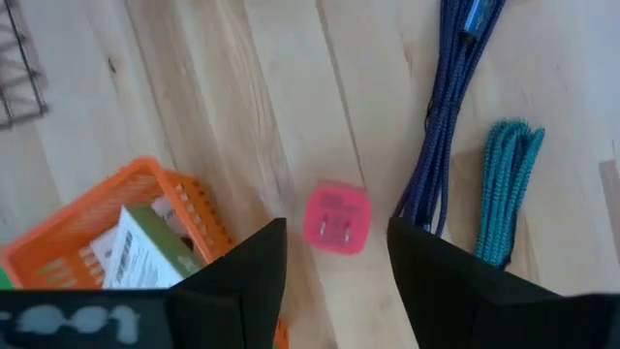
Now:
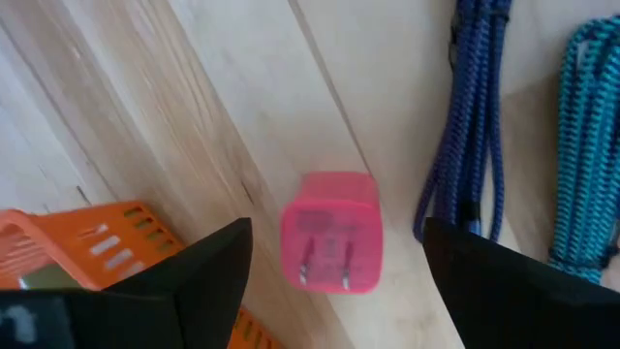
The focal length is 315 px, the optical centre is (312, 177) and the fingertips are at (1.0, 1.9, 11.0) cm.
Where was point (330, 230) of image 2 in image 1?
[339, 210]
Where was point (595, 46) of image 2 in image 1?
[503, 133]
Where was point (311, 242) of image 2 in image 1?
[325, 216]
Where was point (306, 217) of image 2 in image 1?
[325, 199]
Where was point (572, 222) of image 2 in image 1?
[485, 236]
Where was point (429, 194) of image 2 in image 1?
[402, 205]
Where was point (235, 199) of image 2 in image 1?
[267, 188]
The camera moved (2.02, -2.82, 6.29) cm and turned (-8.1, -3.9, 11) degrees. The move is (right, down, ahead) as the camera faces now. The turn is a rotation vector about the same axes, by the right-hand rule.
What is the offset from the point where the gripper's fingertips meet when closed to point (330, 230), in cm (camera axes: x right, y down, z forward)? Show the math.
Same point in image 1: (339, 210)
Lens distortion: small
With the camera's turn undone = (339, 210) rotated by (8.1, 3.9, -11) degrees = (362, 158)
Parallax in y = 158 - 230 = -72 px
Pixels from centre = 158 - 177 = -19 px
Depth = (focal length × move down - pixels from centre × move ahead) / parallax = (315 × (-2.82) - (-19) × 6.29) / (-72) = (-888.3 - (-119.51)) / (-72) = -768.79 / (-72) = 10.7 cm
Right of the camera = (x - centre x) × depth / focal length = (330 - 312) × 10.7 / 315 = 0.6 cm
Down from the camera = (y - centre y) × depth / focal length = (230 - 177) × 10.7 / 315 = 1.8 cm
Offset = (right, down, depth) - fingertips = (0.6, 1.8, 10.7) - (1.0, 1.9, 11.0) = (-0.4, -0.1, -0.3) cm
Between the fingers? yes
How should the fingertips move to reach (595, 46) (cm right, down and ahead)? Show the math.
Same point in image 1: (503, 133)
Lens distortion: small
With the camera's turn undone = (503, 133) rotated by (8.1, 3.9, -11) degrees = (524, 42)
Parallax in x = 524 - 595 = -71 px
Pixels from centre = 524 - 312 = 212 px
Depth = (focal length × move right - pixels from centre × move ahead) / parallax = (315 × 2.02 - 212 × 6.29) / (-71) = (636.3 - 1333.48) / (-71) = -697.18 / (-71) = 9.8 cm
Right of the camera = (x - centre x) × depth / focal length = (595 - 312) × 9.8 / 315 = 8.8 cm
Down from the camera = (y - centre y) × depth / focal length = (46 - 177) × 9.8 / 315 = -4.1 cm
Offset = (right, down, depth) - fingertips = (8.8, -4.1, 9.8) - (1.0, 1.9, 11.0) = (7.8, -6.0, -1.2) cm
Between the fingers? no
